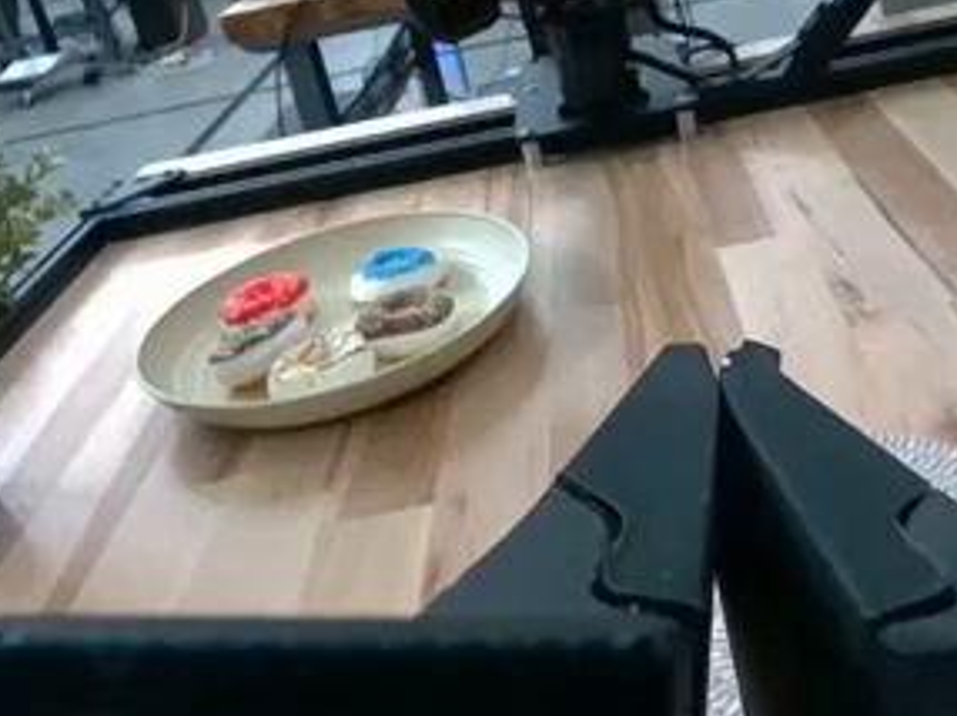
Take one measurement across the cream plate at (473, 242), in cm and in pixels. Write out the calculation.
Physical size ≈ 19.6 cm
Edges: (144, 386), (528, 258)
Size in pixels = √((528 − 144)² + (386 − 258)²) = 405 px
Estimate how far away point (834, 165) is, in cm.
66.8
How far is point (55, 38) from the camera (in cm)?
403.0
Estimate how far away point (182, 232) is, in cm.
80.4
